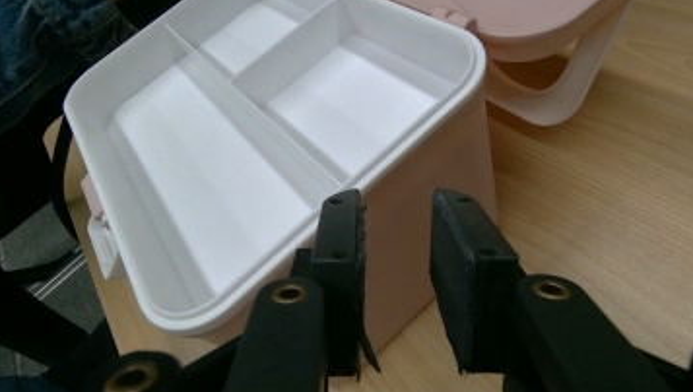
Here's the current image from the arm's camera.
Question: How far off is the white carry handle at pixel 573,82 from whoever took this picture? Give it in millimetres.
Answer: Roughly 226 mm from the viewpoint.

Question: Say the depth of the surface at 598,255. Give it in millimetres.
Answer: The surface at 598,255 sits about 223 mm away.

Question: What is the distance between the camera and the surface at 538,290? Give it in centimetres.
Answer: Close to 6.9 cm.

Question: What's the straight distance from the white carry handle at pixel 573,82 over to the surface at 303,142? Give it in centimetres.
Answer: They're about 15.2 cm apart.

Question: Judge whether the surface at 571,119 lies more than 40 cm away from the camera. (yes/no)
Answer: No.

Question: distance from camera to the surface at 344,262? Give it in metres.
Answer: 0.076 m or so.

